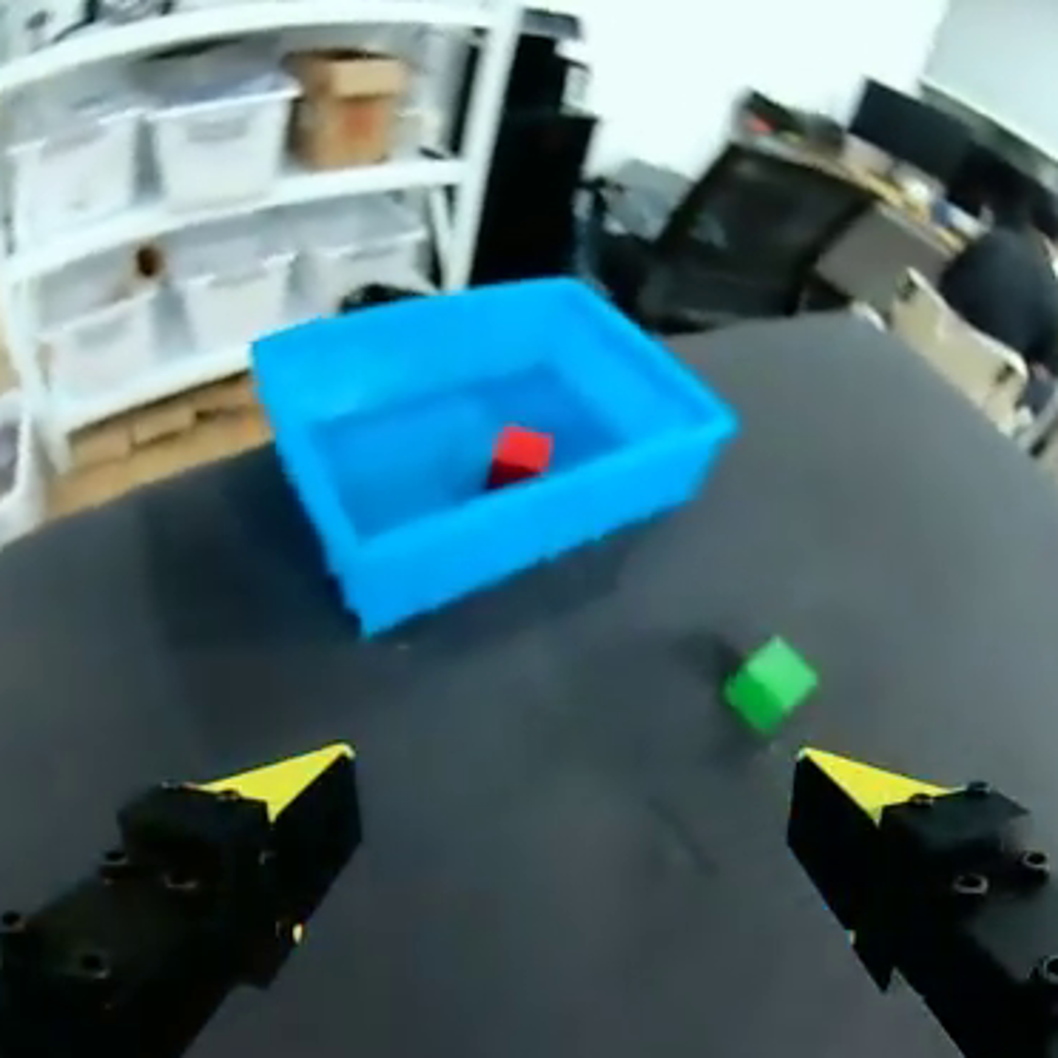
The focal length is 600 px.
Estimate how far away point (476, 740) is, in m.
0.25
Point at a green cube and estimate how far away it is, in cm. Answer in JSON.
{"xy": [772, 681], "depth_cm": 27.2}
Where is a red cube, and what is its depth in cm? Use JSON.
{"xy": [521, 459], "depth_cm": 32.2}
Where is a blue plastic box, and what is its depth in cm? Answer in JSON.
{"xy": [388, 402], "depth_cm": 36.8}
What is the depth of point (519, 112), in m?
1.27
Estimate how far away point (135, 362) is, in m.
1.05
